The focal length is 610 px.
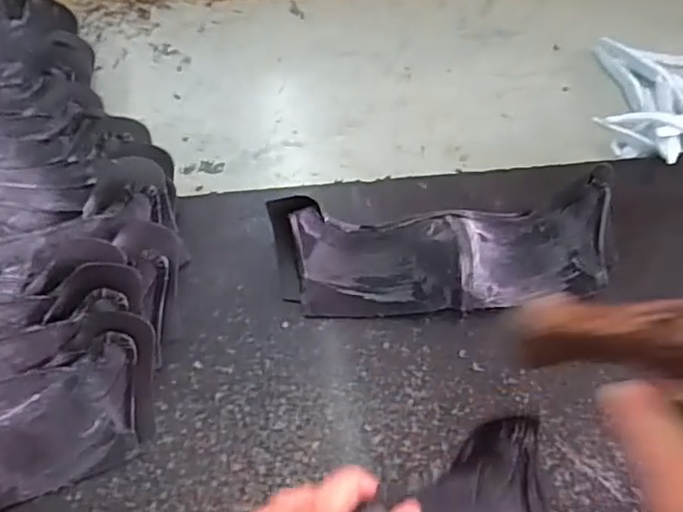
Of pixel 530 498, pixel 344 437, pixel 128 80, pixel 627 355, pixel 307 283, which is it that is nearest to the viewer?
pixel 627 355

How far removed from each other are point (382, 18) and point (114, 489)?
0.397 metres

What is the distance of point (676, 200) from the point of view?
1.300 ft

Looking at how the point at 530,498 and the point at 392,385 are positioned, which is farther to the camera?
the point at 392,385

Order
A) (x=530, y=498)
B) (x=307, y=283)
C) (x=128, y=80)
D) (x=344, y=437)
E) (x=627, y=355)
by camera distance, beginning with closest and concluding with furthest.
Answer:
1. (x=627, y=355)
2. (x=530, y=498)
3. (x=344, y=437)
4. (x=307, y=283)
5. (x=128, y=80)

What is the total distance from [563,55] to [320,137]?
209 millimetres

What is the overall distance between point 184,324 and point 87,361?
5.6 cm

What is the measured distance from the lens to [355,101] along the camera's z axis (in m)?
0.465

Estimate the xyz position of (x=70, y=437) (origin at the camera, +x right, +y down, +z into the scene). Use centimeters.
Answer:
(-14.3, 9.6, 32.0)

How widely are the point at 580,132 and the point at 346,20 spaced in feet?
0.678

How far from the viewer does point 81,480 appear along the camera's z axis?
31.8 centimetres

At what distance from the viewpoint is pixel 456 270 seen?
346 mm

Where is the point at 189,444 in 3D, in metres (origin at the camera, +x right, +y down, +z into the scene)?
(-0.082, 0.102, 0.327)

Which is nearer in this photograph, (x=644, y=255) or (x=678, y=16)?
(x=644, y=255)

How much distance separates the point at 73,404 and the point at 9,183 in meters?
0.133

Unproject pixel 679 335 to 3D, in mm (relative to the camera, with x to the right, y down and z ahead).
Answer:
(107, 25, 192)

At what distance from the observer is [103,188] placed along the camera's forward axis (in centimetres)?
35.6

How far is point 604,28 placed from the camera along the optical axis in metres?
0.498

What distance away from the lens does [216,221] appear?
384 mm

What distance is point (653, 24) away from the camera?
49.8 centimetres

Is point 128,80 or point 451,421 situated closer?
point 451,421

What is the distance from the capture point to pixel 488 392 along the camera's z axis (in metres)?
0.341

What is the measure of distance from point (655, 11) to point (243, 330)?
0.429 meters
